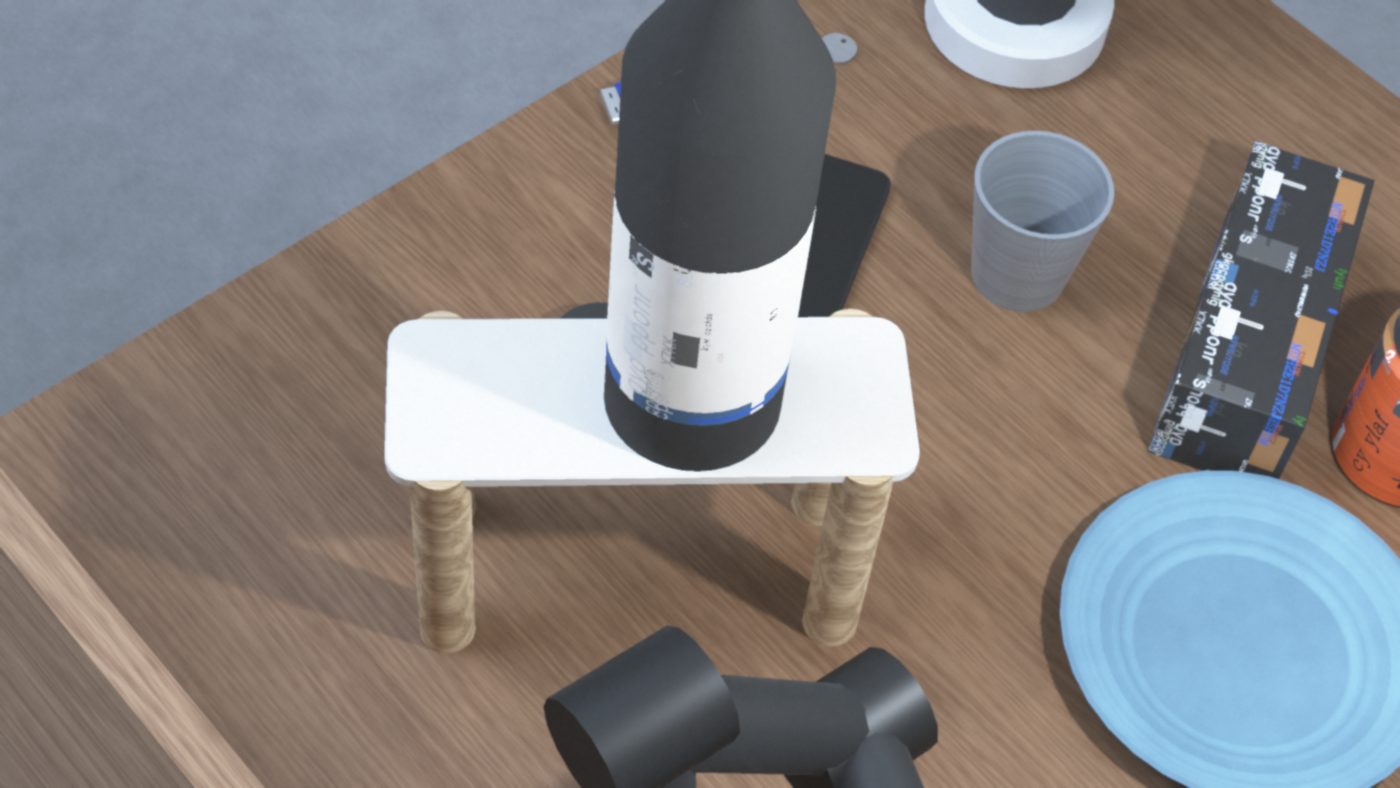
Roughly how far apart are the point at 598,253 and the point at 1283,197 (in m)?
0.408

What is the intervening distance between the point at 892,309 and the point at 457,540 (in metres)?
0.359

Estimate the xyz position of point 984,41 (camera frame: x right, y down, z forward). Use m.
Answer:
(0.181, -0.225, 1.448)

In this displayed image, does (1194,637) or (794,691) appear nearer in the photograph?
(794,691)

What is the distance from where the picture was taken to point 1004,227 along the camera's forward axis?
1298 millimetres

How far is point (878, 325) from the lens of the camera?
3.773 ft

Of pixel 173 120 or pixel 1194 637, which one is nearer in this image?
pixel 1194 637

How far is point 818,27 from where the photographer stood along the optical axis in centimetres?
149.3

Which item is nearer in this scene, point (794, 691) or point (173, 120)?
point (794, 691)

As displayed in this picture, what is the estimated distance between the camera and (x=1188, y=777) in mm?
1175

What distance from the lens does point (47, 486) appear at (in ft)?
4.113

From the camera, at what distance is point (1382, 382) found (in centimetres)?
124.7

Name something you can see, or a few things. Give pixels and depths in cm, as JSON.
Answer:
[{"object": "plate", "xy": [1239, 633], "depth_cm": 124.6}]

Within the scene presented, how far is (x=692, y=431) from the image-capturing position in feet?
3.490

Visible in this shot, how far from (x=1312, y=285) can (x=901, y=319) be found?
23.8 cm

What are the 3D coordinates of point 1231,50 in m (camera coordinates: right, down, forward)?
(0.352, -0.228, 1.506)

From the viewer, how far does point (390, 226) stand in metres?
1.374

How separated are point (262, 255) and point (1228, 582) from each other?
4.582 feet
